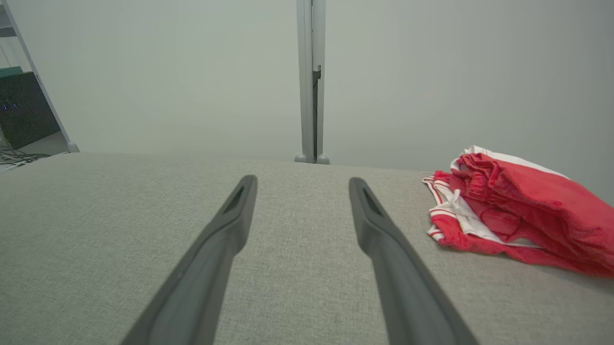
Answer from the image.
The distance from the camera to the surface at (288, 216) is 0.29 m.
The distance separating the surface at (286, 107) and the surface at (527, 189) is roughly 0.57 m.
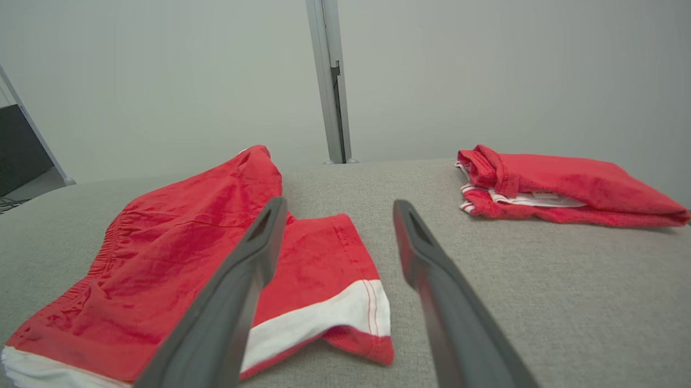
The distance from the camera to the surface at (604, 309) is 0.19 m.
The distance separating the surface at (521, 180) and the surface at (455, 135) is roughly 0.45 m.
